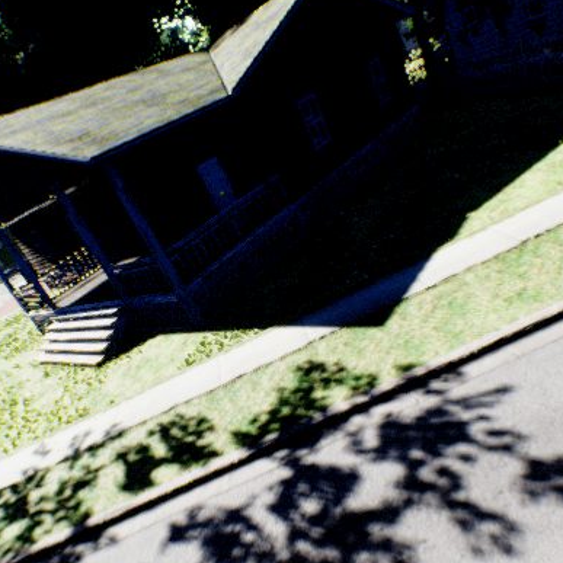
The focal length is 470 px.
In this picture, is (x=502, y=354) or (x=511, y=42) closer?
(x=502, y=354)

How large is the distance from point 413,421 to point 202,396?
388 cm

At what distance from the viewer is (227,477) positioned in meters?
6.03

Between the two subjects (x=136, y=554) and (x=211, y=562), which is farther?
(x=136, y=554)

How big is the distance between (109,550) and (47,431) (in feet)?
16.4

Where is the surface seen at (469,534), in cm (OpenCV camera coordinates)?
(164, 224, 404)

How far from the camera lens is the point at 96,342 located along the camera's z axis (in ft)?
41.8

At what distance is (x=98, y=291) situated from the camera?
15.8 metres

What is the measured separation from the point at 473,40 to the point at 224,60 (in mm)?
17671

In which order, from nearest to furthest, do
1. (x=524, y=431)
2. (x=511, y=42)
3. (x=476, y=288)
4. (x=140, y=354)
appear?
(x=524, y=431) → (x=476, y=288) → (x=140, y=354) → (x=511, y=42)

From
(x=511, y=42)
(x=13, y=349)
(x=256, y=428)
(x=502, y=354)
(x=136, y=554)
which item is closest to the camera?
(x=136, y=554)

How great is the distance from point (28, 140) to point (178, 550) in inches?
371

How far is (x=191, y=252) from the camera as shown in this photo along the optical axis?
14795mm

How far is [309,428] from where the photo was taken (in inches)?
241

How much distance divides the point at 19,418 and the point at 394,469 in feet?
32.9

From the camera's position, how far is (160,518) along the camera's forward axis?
5854mm

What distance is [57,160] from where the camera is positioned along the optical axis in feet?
31.7

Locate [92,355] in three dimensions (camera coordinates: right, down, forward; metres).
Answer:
(-5.24, 2.08, 12.54)

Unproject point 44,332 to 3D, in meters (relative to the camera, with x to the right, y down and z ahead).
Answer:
(-9.32, 2.04, 17.79)

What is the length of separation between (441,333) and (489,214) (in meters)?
4.40

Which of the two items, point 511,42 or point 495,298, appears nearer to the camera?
point 495,298

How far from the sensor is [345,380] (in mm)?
6682

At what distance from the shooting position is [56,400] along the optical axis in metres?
11.0
